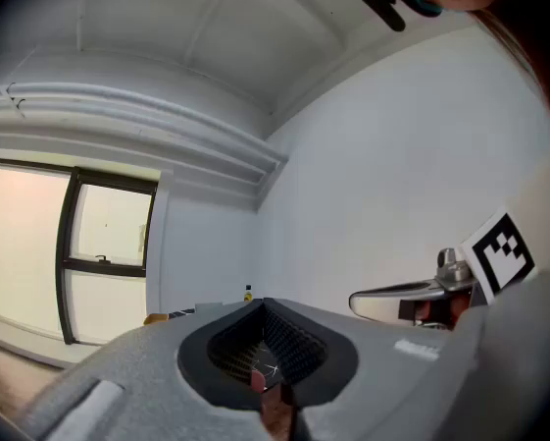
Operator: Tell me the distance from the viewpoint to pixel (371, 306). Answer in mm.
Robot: About 116 millimeters
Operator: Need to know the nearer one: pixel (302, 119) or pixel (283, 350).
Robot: Pixel (283, 350)
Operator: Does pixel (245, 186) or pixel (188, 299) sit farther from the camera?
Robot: Pixel (245, 186)
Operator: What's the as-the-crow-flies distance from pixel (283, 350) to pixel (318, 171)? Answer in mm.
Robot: About 1185 millimeters
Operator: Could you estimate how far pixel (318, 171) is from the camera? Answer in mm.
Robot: About 1113 millimeters
